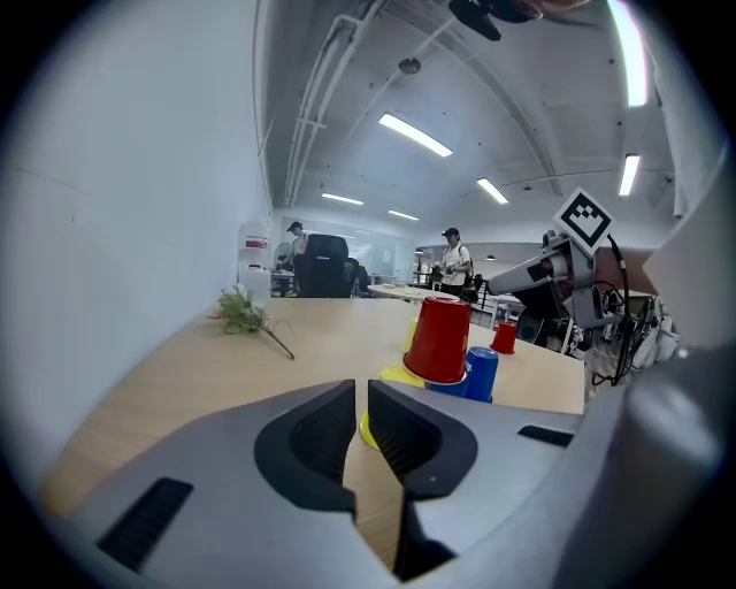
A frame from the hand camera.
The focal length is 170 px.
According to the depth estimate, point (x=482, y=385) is 20 centimeters from the camera.
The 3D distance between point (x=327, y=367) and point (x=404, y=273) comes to 607 centimeters.
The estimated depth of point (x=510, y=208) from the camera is 379 centimeters.
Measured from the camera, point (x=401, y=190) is 501 centimeters away.
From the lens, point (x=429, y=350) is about 16 centimeters away.
